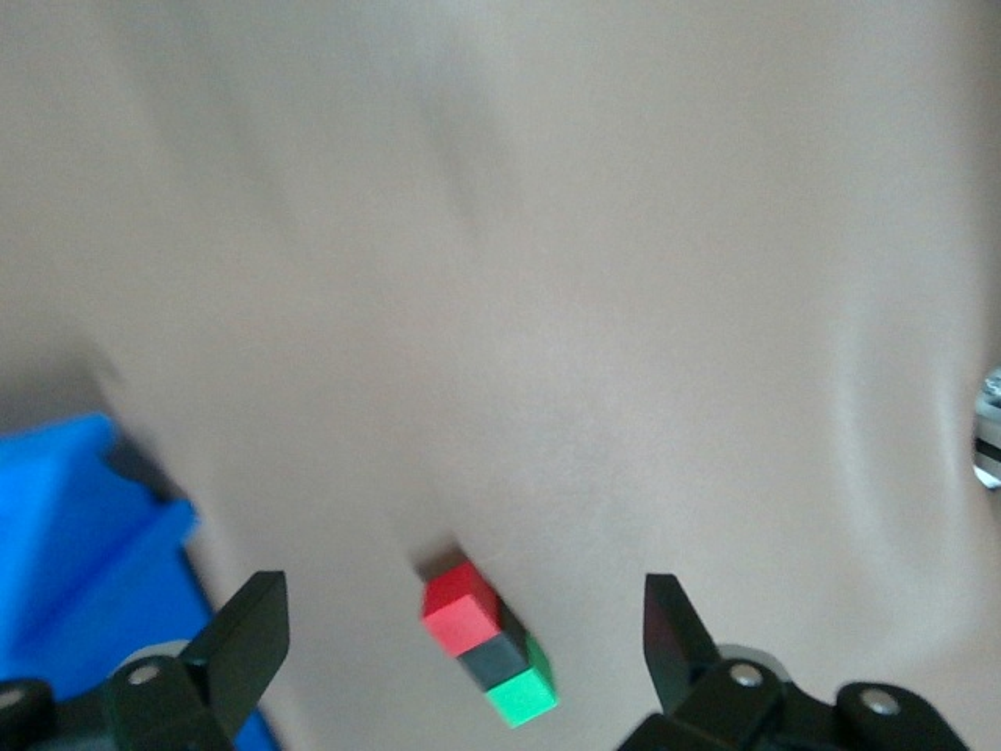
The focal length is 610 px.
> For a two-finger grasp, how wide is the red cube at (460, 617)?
47 mm
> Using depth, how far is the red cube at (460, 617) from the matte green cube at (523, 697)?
75 mm
